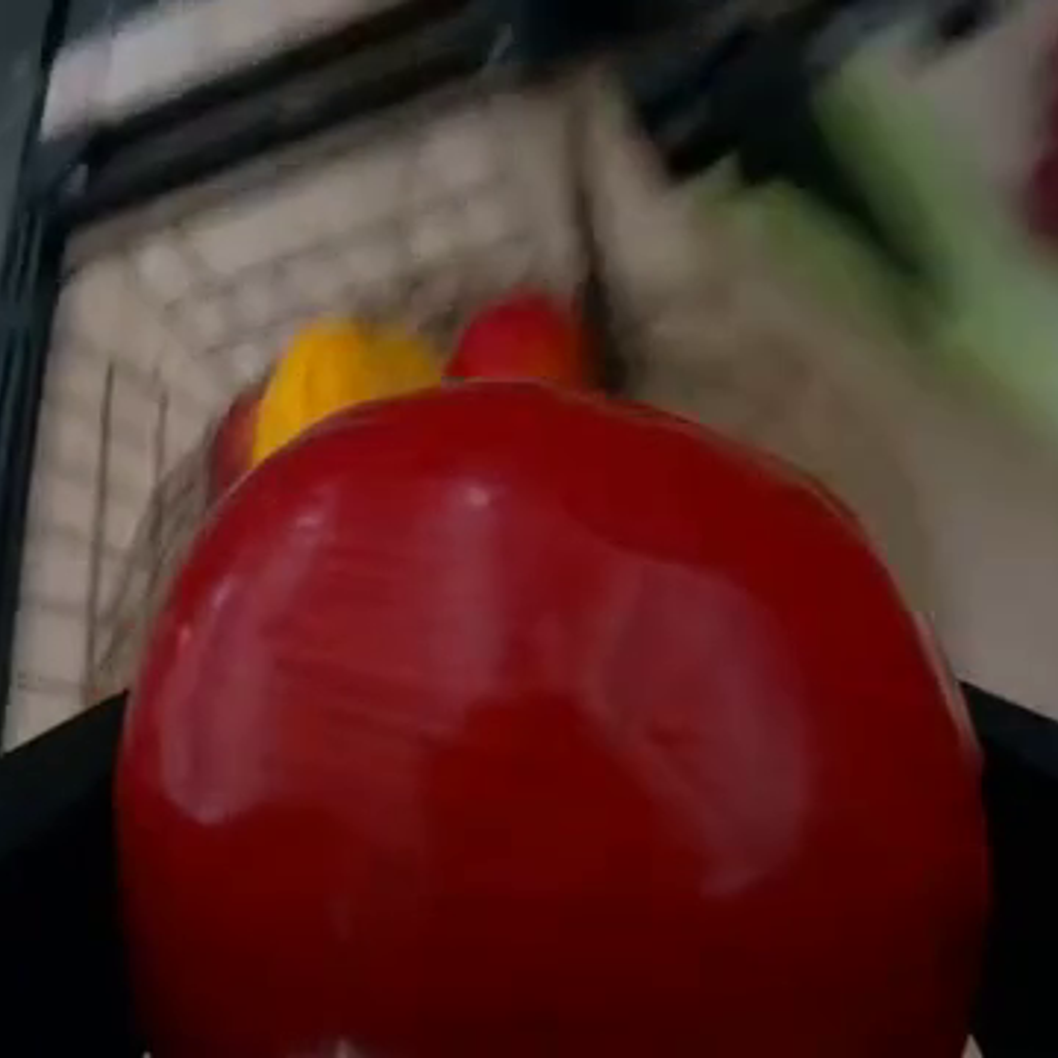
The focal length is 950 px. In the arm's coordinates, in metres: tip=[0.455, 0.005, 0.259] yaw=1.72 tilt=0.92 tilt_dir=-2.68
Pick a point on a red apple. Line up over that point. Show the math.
Red apple: pixel (551, 733)
Going straight down, the gripper lands at: (558, 704)
Gap right in the picture ≈ 0.013 m
Gap up in the picture ≈ -0.017 m
Picture right, in the arm's axes = (cos(yaw), sin(yaw)) = (cos(1.72), sin(1.72)) = (-0.149, 0.989)
Picture up, in the arm's axes = (-sin(yaw), cos(yaw)) = (-0.989, -0.149)
Move = gap right · picture right + gap up · picture up = 0.013 · (-0.149, 0.989) + (-0.017) · (-0.989, -0.149) = (0.015, 0.015) m
Target = tip + move = (0.455, 0.005) + (0.015, 0.015) = (0.470, 0.020) m
Length of the move = √(0.015² + 0.015²) = 0.021 m
Already lined up (within 0.02 m)? 0.021 ≥ 0.02, so no
